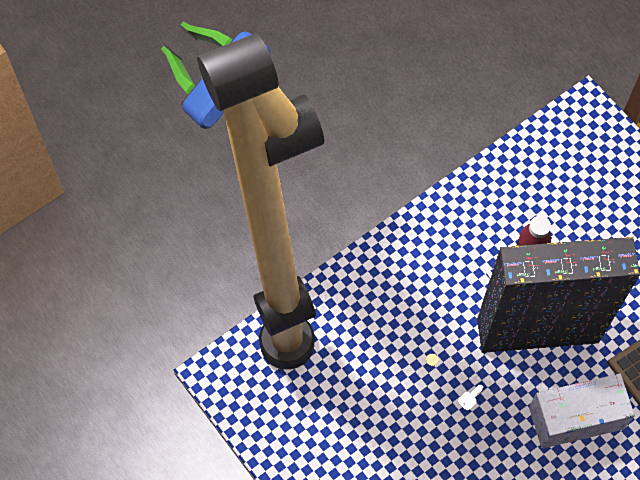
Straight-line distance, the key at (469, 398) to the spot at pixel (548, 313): 0.20 m.
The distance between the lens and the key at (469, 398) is 2.06 m.
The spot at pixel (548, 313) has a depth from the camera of 1.94 m.
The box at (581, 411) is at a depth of 1.97 m.
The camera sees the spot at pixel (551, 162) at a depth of 2.21 m.
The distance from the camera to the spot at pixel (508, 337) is 2.03 m.
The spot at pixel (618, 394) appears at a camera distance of 1.98 m.
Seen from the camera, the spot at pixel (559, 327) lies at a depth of 2.00 m.
